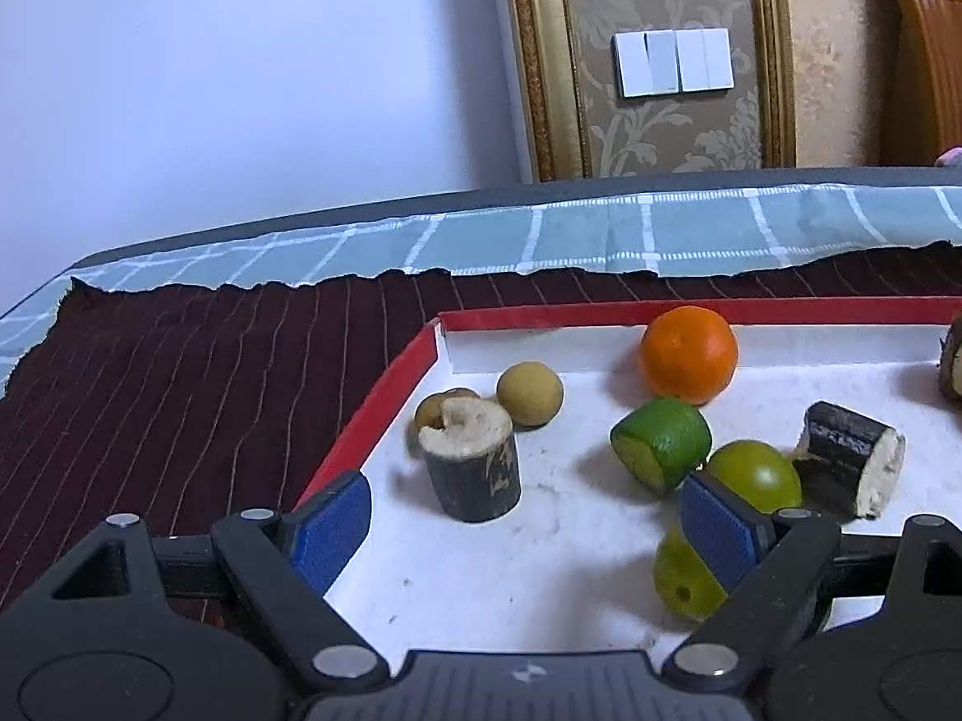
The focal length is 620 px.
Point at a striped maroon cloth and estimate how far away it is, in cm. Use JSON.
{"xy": [179, 407], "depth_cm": 31.8}
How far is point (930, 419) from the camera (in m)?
0.224
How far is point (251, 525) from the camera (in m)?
0.094
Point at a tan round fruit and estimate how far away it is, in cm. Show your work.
Position in the image: (531, 392)
Edge pixels: (510, 367), (552, 418)
Span in pixels = √((552 - 510)² + (418 - 367)²) = 66 px
Actual span ≈ 2.8 cm
Depth = focal length × actual span / span in pixels = 620 × 2.8 / 66 = 26.3 cm
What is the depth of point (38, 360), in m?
0.404
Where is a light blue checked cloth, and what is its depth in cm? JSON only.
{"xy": [681, 232], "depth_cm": 45.0}
